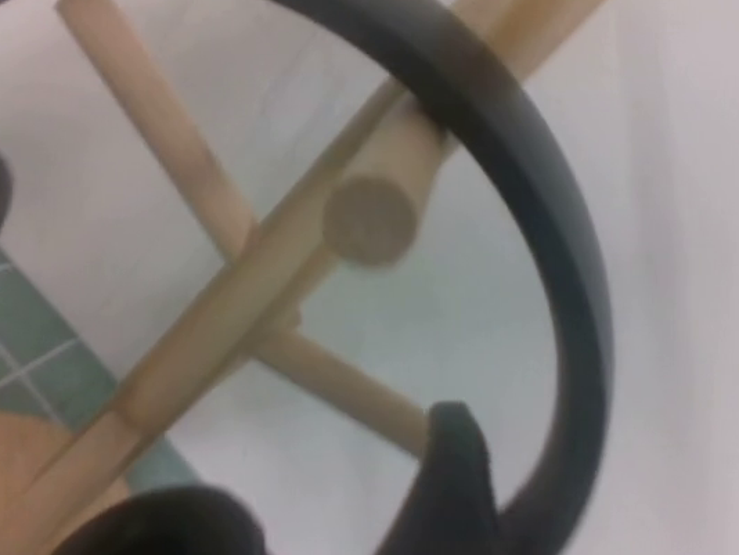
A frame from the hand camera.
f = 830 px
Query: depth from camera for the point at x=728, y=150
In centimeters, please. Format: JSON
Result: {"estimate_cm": 27}
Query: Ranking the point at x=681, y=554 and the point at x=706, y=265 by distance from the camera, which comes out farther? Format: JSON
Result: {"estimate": "point at x=681, y=554"}
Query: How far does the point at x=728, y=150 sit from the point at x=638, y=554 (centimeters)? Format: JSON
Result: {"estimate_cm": 17}
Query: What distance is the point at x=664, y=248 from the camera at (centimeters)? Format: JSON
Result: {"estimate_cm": 29}
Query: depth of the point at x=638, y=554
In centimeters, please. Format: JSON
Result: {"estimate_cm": 35}
